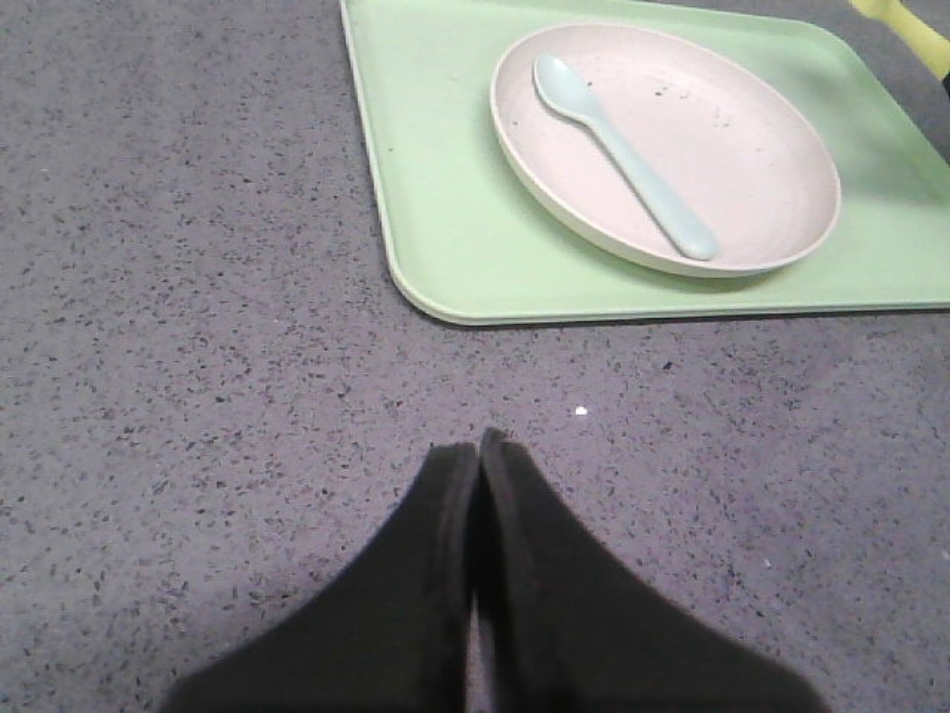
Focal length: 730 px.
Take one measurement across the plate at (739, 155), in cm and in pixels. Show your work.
Real span: about 19.4 cm
Opposite edges: (494, 74), (831, 230)
Span in the image = sqrt((831 - 494)^2 + (230 - 74)^2) = 371 px
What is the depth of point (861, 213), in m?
0.436
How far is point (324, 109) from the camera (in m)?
0.387
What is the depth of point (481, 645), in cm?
9.9
